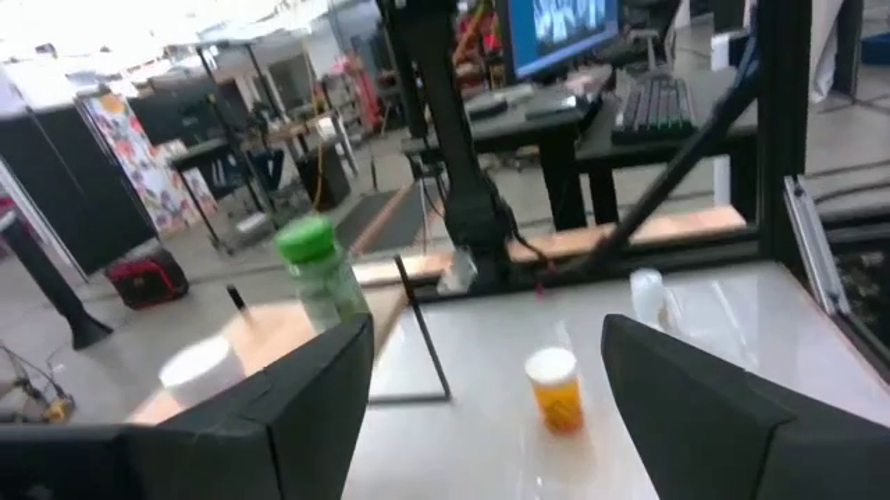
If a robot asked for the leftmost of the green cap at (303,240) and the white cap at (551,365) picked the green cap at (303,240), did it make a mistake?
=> No.
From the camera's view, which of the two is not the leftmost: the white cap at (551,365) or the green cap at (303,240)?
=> The white cap.
